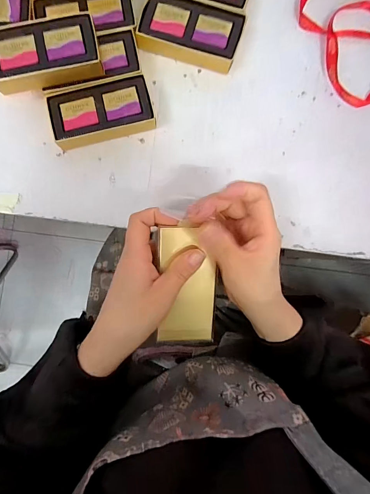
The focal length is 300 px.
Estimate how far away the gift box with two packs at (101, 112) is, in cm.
34.6
